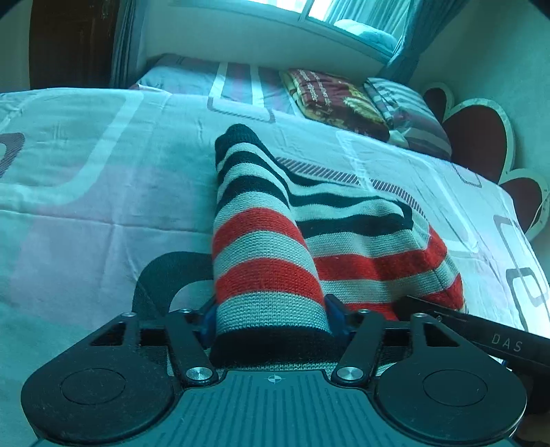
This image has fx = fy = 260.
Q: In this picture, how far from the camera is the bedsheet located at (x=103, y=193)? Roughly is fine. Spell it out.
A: one hundred ninety-six millimetres
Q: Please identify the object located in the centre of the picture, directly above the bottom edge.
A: It is a crumpled garment with dark, red and white stripes.
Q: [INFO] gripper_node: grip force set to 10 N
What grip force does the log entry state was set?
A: The log entry states that the grip force was set to 10 N.
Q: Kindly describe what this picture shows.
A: The picture shows a black gripper at a striped garment lying on a bed with a pale blue patterned sheet, with cushions and a window in the background.
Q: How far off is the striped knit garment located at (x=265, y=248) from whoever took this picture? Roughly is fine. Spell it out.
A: one hundred thirty-two millimetres
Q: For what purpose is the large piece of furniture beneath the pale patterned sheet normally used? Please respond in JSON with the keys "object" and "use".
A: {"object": "bed", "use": "sleeping or resting"}
